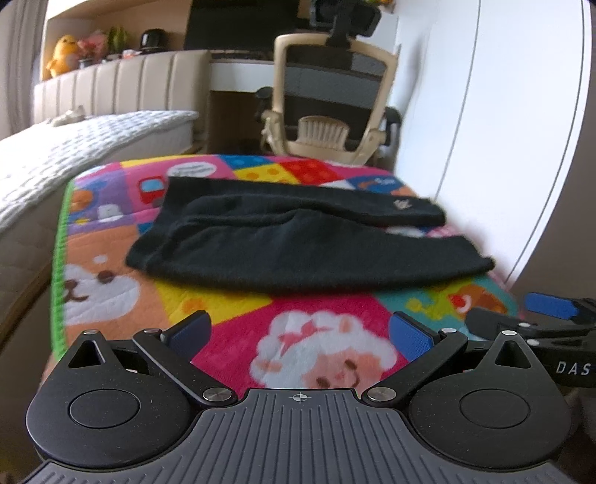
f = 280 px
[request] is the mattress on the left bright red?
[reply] no, it's white
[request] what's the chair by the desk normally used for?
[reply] sitting on
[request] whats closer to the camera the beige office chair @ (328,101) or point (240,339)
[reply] Should be point (240,339).
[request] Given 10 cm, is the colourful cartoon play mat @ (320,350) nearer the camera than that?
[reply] no
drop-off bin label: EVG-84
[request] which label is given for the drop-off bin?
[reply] the drop-off bin's label is EVG-84.
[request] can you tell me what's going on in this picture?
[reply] a robot gripper faces a dark piece of clothing laid on a bright cartoon-patterned mat, with a bed, a desk and a chair in a bedroom behind it.
